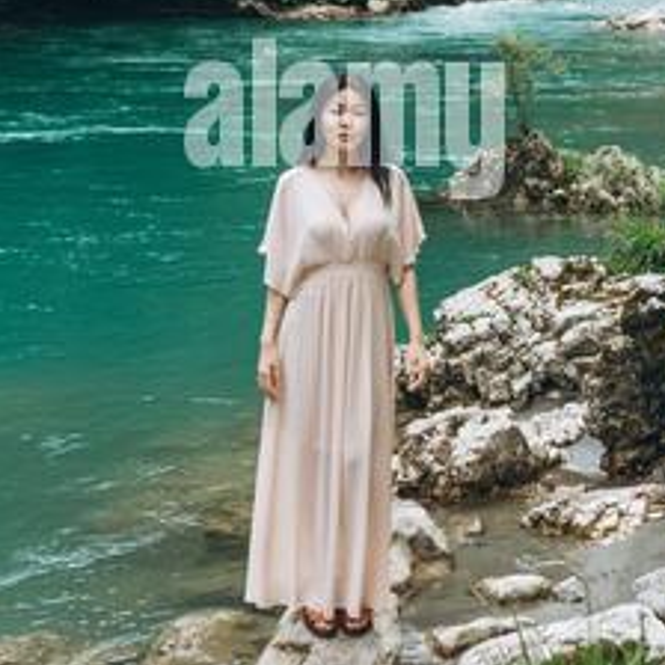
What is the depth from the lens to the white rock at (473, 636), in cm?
658.6
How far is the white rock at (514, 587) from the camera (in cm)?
734.0
